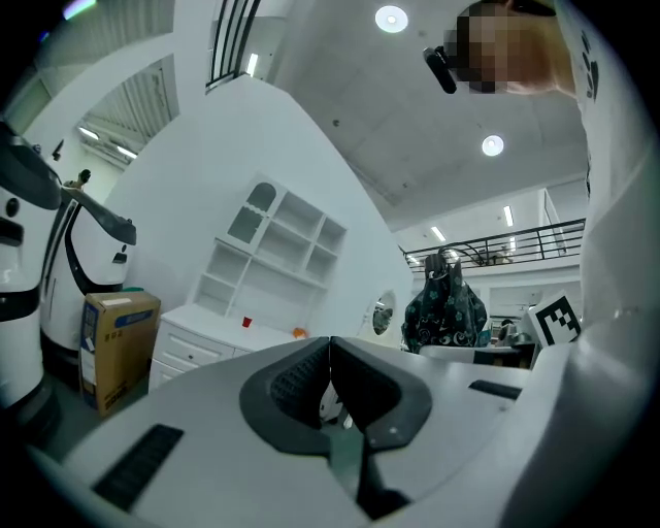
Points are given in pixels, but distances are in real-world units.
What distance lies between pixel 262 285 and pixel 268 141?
1.58 m

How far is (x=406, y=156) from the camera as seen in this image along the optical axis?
414.5 cm

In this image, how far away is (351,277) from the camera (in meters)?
1.84

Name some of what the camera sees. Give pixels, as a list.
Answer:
- umbrella (444, 304)

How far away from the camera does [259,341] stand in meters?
0.89

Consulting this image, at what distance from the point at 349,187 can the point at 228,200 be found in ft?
4.95

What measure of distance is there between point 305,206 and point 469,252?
534.7cm

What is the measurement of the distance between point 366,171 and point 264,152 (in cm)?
481.5

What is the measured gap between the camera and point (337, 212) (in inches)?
71.94

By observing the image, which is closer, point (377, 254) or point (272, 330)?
point (272, 330)

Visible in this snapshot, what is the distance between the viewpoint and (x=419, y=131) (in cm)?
334.2

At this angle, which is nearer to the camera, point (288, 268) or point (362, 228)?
point (288, 268)

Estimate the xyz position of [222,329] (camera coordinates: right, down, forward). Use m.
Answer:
(-0.653, 0.412, 0.806)

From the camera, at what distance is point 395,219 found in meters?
6.20

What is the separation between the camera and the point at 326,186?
1.78 m

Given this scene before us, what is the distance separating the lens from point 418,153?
391.2 cm

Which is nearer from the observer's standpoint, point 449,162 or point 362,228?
point 362,228

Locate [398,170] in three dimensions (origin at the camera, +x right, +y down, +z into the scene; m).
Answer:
(2.441, -3.212, 4.688)
